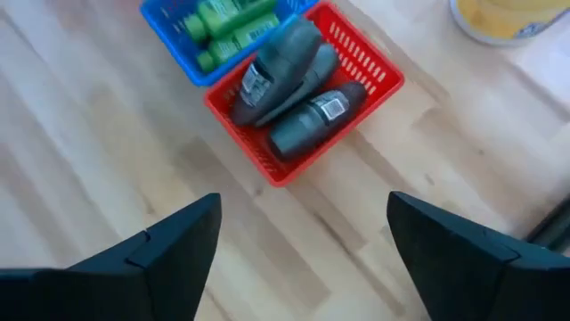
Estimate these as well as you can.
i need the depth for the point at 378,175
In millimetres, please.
Approx. 302 millimetres.
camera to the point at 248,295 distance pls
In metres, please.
Approx. 0.291 metres.
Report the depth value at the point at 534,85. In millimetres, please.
Approx. 304 millimetres.
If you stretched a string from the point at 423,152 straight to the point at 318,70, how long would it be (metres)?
Approx. 0.139 metres.
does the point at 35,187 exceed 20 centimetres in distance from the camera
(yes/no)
Yes.
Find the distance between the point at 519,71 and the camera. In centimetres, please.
Approx. 30.8 centimetres.
